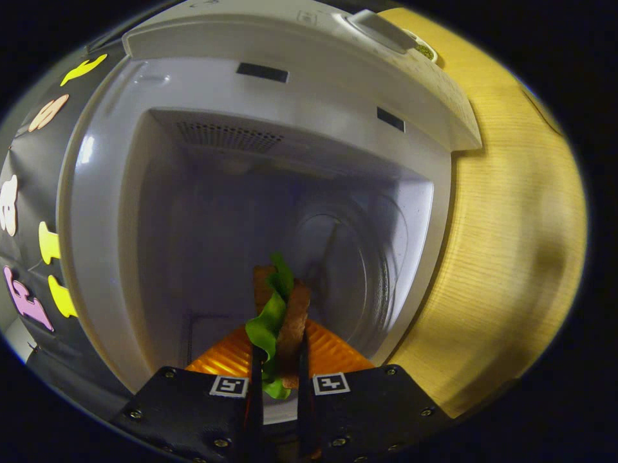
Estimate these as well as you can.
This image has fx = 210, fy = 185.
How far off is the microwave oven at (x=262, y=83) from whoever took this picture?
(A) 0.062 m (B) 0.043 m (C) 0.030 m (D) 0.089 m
A
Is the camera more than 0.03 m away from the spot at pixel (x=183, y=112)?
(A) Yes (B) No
A
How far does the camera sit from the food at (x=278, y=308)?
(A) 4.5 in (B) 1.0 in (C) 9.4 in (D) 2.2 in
A
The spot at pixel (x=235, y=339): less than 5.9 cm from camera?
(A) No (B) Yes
A
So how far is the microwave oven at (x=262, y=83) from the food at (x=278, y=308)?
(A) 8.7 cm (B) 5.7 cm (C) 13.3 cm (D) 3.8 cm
C
